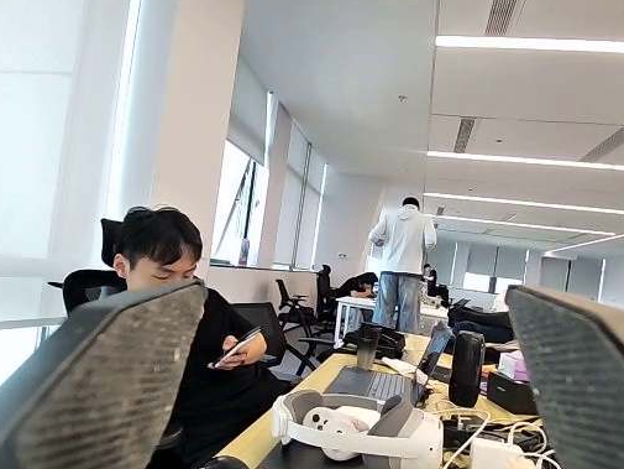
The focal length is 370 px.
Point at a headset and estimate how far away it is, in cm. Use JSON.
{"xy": [400, 446], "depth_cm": 57.4}
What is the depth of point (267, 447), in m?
0.691
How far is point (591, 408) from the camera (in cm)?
6.4
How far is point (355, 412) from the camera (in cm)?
77.1
